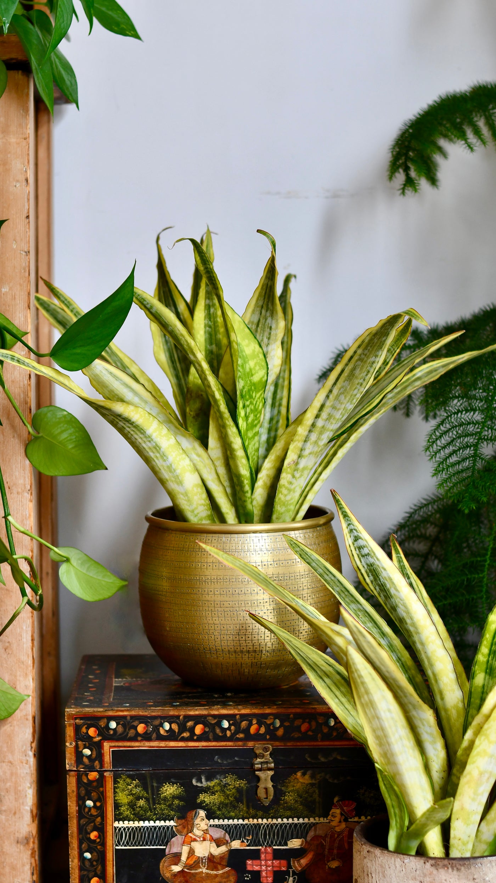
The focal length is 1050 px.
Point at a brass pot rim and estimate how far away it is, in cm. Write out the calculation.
Position in the image: (238, 527)
Edge pixels: (150, 524), (330, 522)
Span in pixels = sqrt((330 - 150)^2 + (524 - 522)^2) = 180 px
True span ≈ 18.3 cm
Depth = focal length * true span / span in pixels = 1050 * 18.3 / 180 = 106.8 cm
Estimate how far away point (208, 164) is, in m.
1.33
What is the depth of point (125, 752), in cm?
102.1
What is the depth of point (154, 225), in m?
1.33
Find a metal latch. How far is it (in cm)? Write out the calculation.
Position in the image: (264, 772)
Edge pixels: (262, 745), (266, 805)
Span in pixels = sqrt((266 - 262)^2 + (805 - 745)^2) = 60 px
True span ≈ 5.9 cm
Depth = focal length * true span / span in pixels = 1050 * 5.9 / 60 = 103.2 cm
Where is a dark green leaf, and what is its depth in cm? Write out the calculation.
Position in the image: (94, 329)
Edge pixels: (60, 366), (135, 263)
Span in pixels = sqrt((135 - 60)^2 + (366 - 263)^2) = 127 px
True span ≈ 11.3 cm
Depth = focal length * true span / span in pixels = 1050 * 11.3 / 127 = 93.4 cm
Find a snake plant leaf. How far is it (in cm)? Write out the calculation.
Position in the image: (406, 621)
Edge pixels: (334, 491), (462, 737)
Span in pixels = sqrt((462 - 334)^2 + (737 - 491)^2) = 277 px
True span ≈ 24.5 cm
Depth = focal length * true span / span in pixels = 1050 * 24.5 / 277 = 92.9 cm
